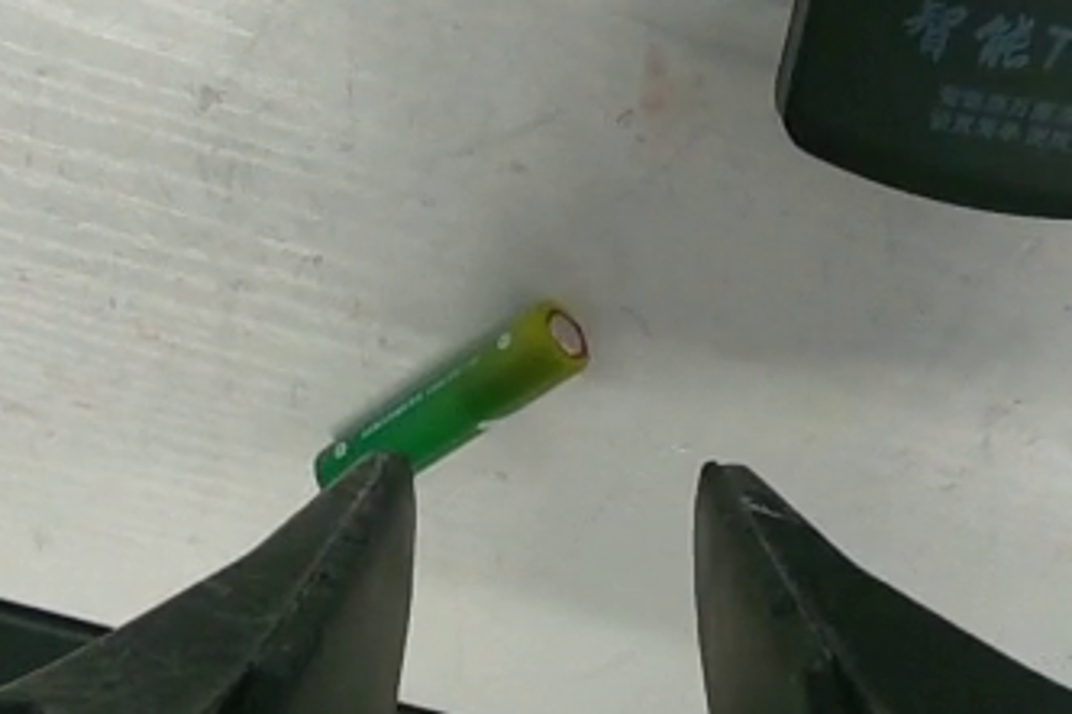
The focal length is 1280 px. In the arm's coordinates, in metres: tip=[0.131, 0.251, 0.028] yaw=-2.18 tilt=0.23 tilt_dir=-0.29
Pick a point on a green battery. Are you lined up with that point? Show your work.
Green battery: pixel (534, 353)
Going straight down, the gripper lands at: (562, 371)
Gap right in the image ≈ -0.004 m
Gap up in the image ≈ 0.002 m
Image right, in the arm's axes = (cos(yaw), sin(yaw)) = (cos(-2.18), sin(-2.18)) = (-0.572, -0.820)
Image up, in the arm's axes = (-sin(yaw), cos(yaw)) = (0.820, -0.572)
Move = gap right * image right + gap up * image up = -0.004 * (-0.572, -0.820) + 0.002 * (0.820, -0.572) = (0.004, 0.002) m
Target = tip + move = (0.131, 0.251) + (0.004, 0.002) = (0.135, 0.253) m
Length of the move = sqrt(0.004^2 + 0.002^2) = 0.004 m
Lined up (within 0.02 m)? 0.004 < 0.02, so yes
